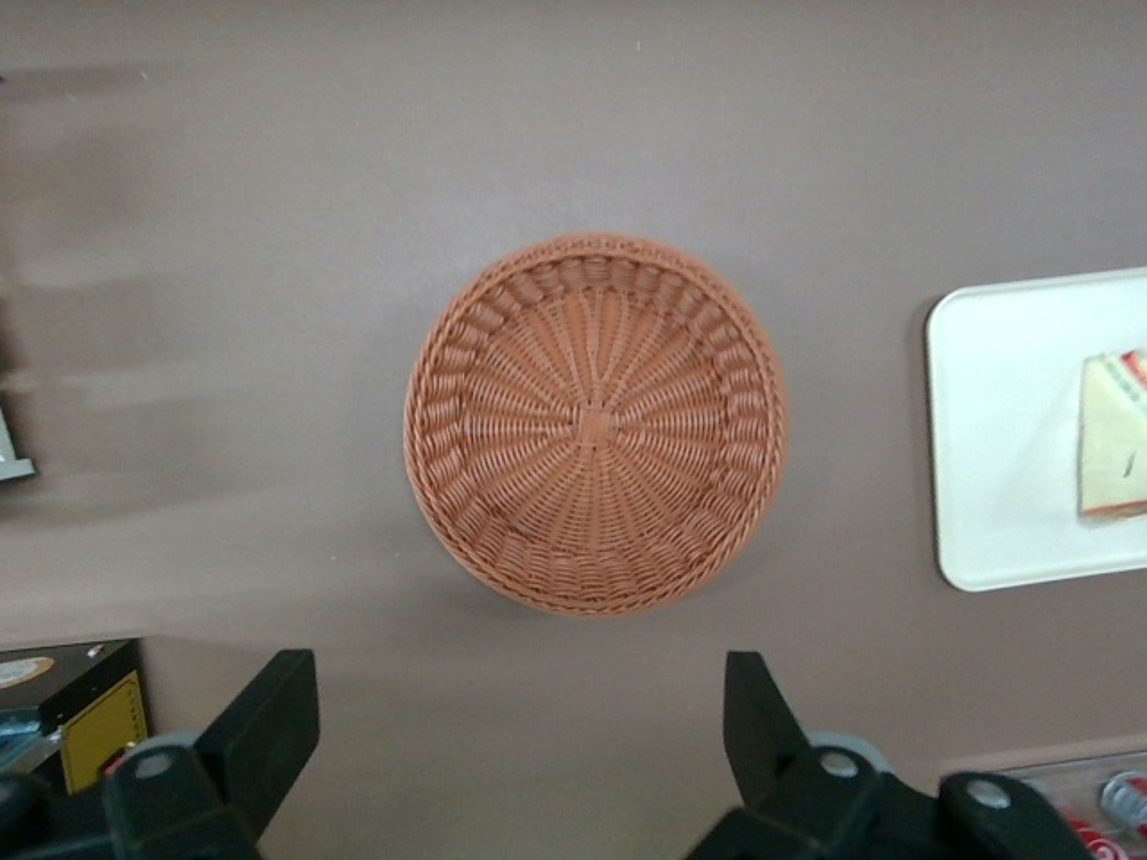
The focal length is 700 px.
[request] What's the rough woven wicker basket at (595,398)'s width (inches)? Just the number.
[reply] 11.4
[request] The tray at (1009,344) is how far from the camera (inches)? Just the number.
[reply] 23.6
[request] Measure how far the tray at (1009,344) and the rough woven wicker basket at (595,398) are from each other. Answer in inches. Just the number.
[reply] 14.3
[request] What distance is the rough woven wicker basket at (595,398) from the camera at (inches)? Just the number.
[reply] 22.5
